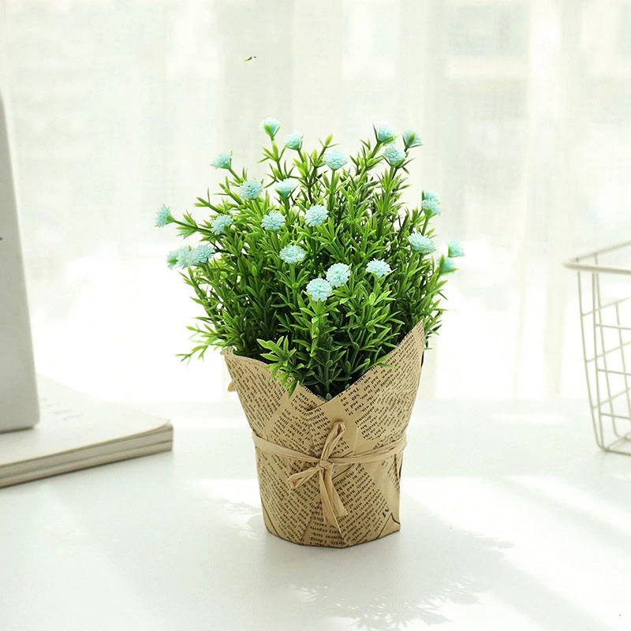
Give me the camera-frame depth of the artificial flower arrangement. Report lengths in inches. 24.3 inches
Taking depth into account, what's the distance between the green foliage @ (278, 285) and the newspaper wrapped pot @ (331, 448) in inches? 3.5 inches
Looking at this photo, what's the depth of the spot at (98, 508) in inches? 29.2 inches
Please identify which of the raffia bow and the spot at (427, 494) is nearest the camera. The raffia bow
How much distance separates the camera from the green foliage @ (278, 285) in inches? 25.6 inches
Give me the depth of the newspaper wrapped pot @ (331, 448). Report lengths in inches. 25.7 inches
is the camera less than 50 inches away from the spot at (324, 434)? Yes
